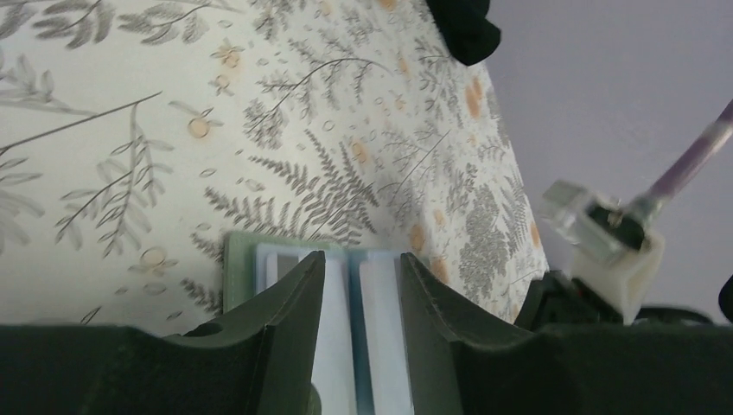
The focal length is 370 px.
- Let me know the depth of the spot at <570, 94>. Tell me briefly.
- Looks like 0.52 metres.
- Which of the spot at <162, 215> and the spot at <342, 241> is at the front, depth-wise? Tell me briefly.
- The spot at <162, 215>, I think.
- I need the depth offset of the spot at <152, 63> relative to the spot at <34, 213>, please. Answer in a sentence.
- The gap is 0.04 metres.
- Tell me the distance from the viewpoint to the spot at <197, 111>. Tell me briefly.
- Somewhere near 0.15 metres.
